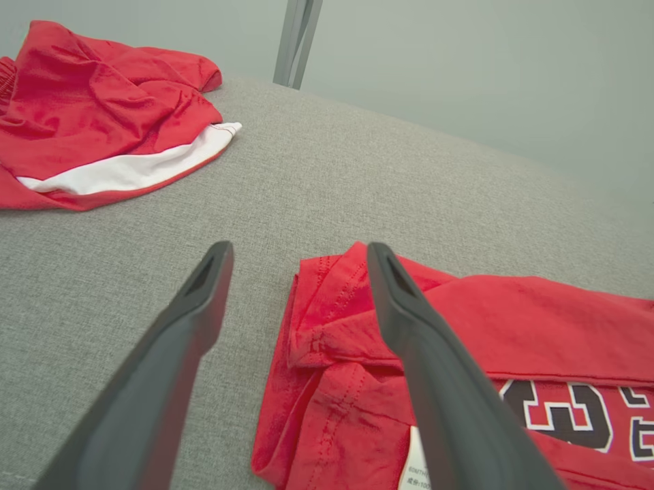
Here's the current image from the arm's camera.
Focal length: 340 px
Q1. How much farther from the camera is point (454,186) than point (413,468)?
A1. The difference in camera distance, point (454,186) minus point (413,468), is 16.8 cm.

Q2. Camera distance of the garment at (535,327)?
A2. Looking through the camera, the garment at (535,327) is about 22.1 cm away.

